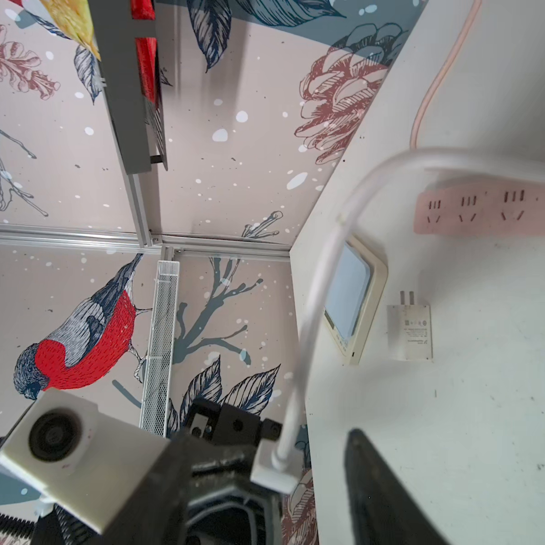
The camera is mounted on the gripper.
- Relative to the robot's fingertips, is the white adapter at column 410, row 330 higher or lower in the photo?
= Higher
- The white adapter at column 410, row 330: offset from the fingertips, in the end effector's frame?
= Right by 16.3 cm, then down by 12.6 cm, then forward by 22.2 cm
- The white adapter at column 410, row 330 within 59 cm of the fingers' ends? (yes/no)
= Yes
